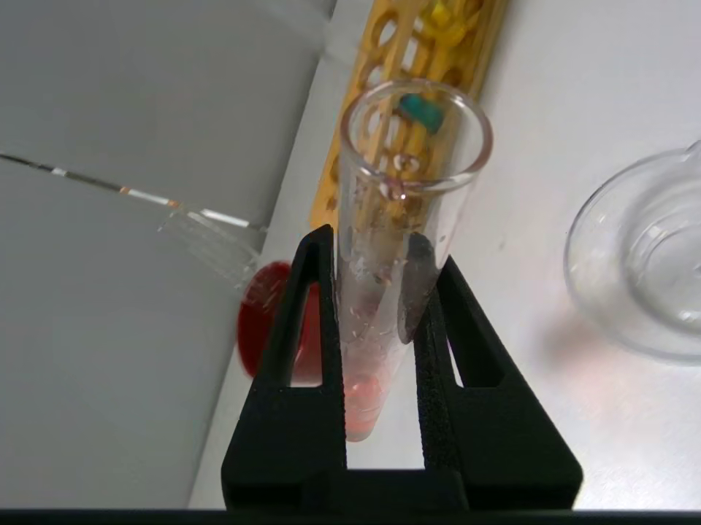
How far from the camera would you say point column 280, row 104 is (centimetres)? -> 48.3 cm
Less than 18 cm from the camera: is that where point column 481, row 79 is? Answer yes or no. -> no
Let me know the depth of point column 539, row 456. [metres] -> 0.070 m
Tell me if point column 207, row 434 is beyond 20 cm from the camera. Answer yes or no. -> yes
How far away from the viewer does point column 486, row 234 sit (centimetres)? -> 30.8 cm
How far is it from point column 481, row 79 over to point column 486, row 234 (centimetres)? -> 11.1 cm
